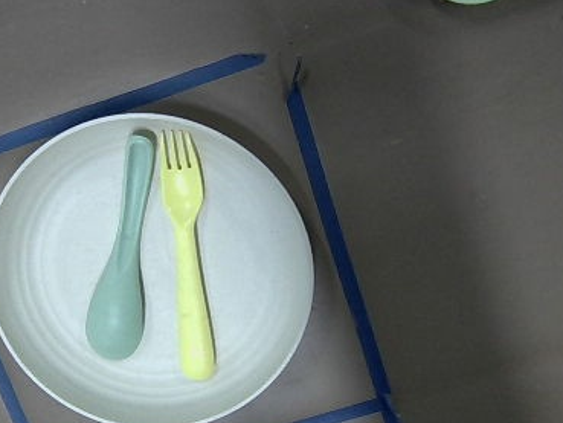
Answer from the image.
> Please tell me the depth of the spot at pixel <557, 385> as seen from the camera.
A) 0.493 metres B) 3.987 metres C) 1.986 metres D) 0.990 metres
A
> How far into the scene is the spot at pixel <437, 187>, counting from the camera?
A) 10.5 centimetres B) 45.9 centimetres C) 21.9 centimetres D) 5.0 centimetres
B
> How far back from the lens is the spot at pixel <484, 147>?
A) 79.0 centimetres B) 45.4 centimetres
B
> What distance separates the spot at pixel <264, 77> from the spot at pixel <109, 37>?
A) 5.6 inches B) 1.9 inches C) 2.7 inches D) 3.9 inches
D
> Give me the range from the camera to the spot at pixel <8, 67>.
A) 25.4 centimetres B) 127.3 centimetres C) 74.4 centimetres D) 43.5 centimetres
D
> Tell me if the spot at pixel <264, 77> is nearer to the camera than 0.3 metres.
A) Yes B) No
B
